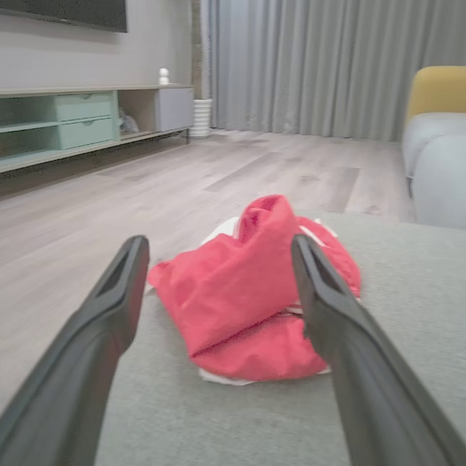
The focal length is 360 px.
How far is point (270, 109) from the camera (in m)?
3.888
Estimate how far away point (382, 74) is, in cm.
335.9
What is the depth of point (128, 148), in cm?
296.0
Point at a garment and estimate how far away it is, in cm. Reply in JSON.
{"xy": [227, 287], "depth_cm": 24.4}
